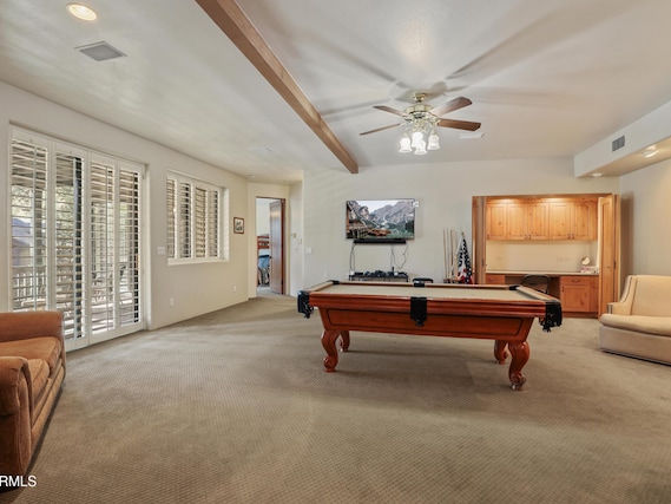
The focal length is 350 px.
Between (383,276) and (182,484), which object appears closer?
(182,484)

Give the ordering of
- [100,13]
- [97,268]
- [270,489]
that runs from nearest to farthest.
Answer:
[270,489] < [100,13] < [97,268]

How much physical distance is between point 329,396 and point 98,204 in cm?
355

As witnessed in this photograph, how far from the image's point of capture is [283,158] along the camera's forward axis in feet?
18.9

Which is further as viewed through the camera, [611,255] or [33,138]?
[611,255]

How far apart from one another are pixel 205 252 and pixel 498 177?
5320mm

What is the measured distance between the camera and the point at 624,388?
9.69ft

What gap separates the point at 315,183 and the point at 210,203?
1.98 meters

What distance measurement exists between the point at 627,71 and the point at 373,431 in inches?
142

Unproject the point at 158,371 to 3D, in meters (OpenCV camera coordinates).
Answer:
(-1.67, 1.12, 3.27)

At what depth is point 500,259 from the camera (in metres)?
6.52

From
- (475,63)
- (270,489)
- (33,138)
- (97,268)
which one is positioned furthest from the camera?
(97,268)

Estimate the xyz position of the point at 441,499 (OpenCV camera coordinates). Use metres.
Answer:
(0.50, 1.16, 1.65)

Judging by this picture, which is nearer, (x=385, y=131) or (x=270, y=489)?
(x=270, y=489)

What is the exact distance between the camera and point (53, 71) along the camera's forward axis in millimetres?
2895

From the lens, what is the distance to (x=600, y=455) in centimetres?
202

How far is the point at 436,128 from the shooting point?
4.51 metres

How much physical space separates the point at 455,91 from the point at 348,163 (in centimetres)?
261

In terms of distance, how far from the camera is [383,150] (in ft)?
17.9

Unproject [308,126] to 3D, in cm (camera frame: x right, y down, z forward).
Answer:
(-32, -146, 408)

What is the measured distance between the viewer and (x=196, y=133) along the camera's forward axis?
4.49m

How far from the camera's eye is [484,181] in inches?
242

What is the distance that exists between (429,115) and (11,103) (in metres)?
3.87
